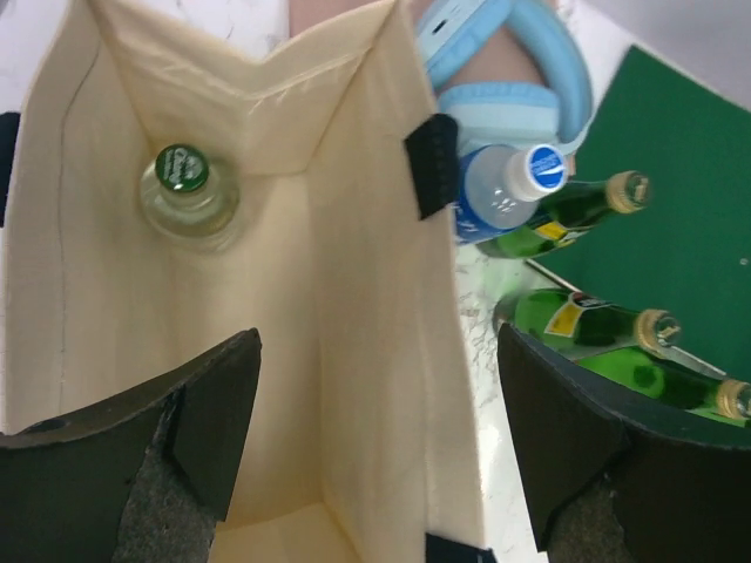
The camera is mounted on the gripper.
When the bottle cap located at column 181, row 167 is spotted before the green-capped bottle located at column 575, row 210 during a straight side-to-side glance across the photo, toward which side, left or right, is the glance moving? Right.
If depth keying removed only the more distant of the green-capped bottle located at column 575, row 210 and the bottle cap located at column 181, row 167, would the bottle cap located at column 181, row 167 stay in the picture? Yes.
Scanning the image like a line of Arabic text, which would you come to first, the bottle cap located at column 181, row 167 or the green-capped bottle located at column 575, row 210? The green-capped bottle.
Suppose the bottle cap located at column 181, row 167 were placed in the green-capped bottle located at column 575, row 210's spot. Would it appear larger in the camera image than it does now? No.
